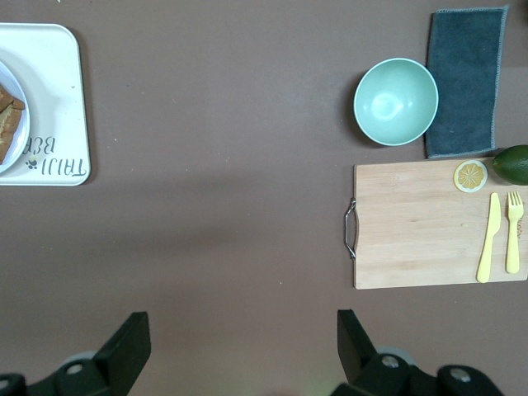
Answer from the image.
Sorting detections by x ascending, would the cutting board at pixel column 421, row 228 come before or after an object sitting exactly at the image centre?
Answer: After.
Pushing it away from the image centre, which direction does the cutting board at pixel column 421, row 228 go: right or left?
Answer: Right.
